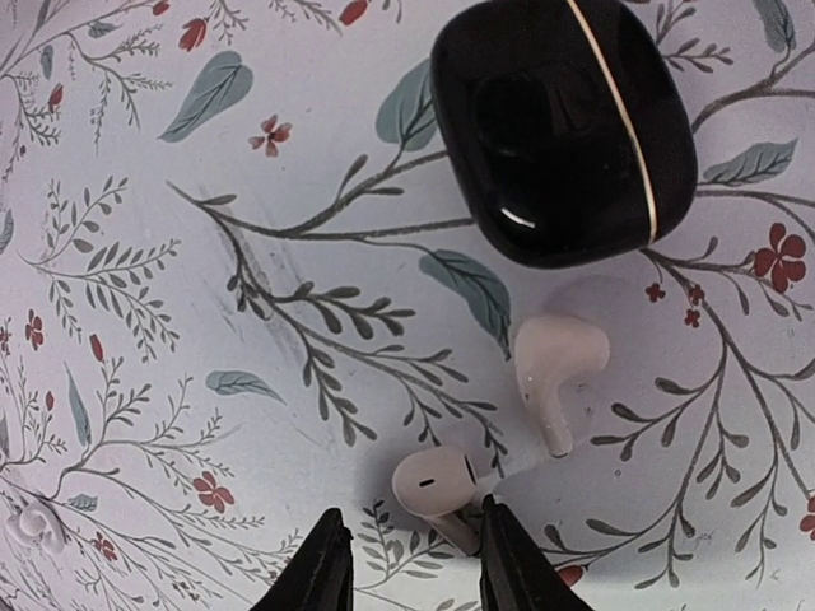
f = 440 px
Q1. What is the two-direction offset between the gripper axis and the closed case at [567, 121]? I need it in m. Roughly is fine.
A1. right: 0.02 m, up: 0.09 m

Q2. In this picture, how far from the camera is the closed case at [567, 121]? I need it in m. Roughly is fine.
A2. 0.06 m

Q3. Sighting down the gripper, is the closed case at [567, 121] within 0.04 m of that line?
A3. no

